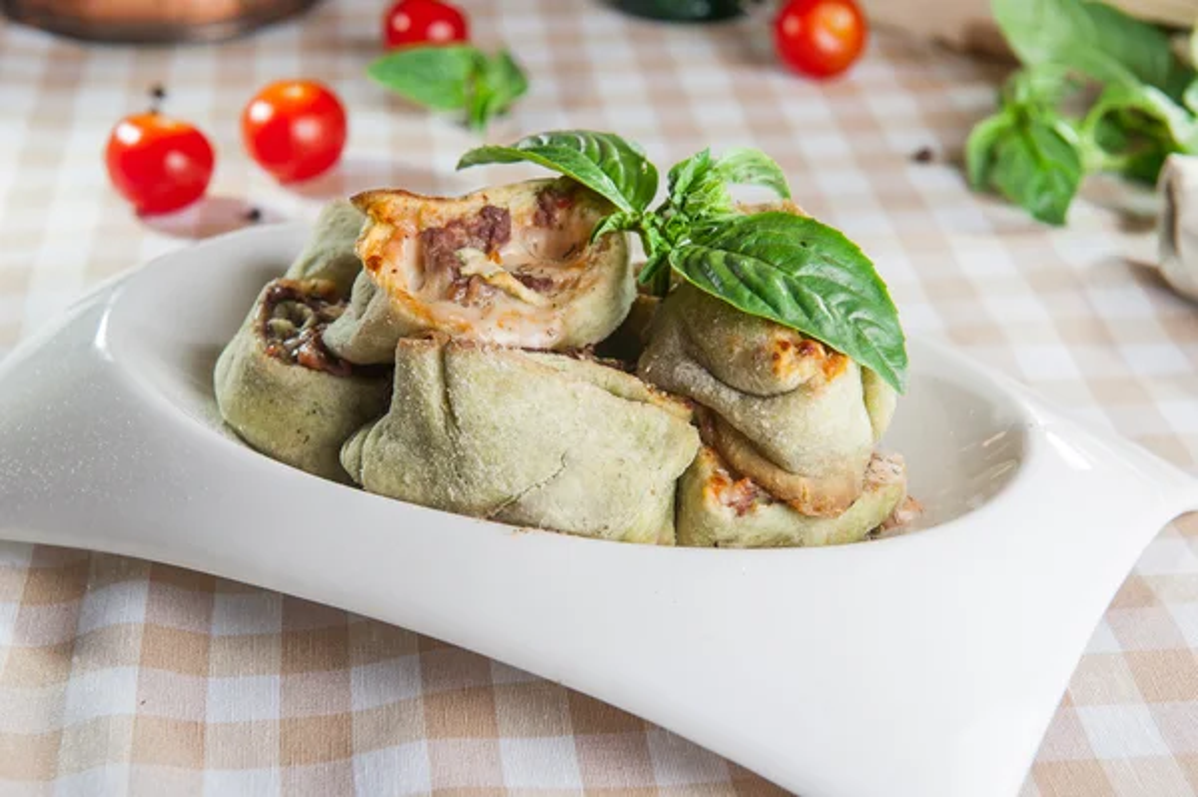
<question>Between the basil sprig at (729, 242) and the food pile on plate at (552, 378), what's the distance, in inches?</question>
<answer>1.8</answer>
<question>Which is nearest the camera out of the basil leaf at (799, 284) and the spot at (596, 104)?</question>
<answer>basil leaf at (799, 284)</answer>
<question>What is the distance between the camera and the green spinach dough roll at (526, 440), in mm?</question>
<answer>442</answer>
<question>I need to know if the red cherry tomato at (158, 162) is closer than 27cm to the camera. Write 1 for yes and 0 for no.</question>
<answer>0</answer>
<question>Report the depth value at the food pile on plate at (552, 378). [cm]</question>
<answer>44.3</answer>
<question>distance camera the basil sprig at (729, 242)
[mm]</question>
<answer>456</answer>
